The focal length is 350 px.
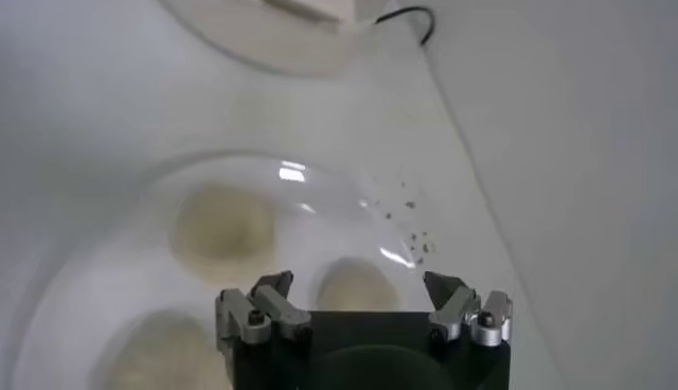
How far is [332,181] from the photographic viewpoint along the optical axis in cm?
35.2

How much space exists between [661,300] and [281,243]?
385 mm

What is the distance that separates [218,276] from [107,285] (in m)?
0.076

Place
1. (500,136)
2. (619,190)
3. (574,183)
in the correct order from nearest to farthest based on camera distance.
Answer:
(619,190)
(574,183)
(500,136)

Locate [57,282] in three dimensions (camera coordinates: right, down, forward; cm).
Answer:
(-18.8, 5.7, 22.7)

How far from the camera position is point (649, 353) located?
36.0 centimetres

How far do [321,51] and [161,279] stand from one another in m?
0.292

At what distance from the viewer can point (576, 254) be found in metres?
0.417

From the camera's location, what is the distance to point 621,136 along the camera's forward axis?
0.371 m

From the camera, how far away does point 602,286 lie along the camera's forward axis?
395 millimetres

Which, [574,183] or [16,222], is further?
[574,183]

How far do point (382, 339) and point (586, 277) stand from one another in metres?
0.381

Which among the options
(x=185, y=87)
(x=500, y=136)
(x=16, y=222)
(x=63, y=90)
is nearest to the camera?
(x=16, y=222)

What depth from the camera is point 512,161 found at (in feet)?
1.596

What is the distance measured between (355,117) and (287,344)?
30.9 cm

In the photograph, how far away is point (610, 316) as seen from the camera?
389 millimetres

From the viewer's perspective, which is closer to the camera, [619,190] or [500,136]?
[619,190]

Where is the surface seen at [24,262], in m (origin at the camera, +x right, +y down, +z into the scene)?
(-0.218, 0.045, 0.236)

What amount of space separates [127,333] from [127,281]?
0.036 meters

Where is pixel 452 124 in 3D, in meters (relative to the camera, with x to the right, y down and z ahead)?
(0.154, -0.100, 0.484)

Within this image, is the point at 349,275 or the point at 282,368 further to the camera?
the point at 349,275

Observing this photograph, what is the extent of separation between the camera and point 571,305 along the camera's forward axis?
1.397ft

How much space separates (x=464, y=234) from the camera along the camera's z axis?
16.70 inches
